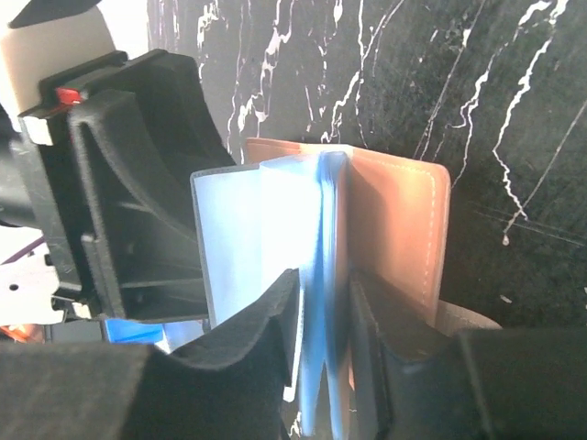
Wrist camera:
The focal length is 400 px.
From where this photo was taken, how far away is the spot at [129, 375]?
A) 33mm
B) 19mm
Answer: A
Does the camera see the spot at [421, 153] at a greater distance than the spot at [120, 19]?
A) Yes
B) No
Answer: B
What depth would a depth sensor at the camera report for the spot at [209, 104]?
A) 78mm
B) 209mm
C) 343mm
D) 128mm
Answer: C
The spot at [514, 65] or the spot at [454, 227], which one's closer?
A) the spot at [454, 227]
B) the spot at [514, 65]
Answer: B
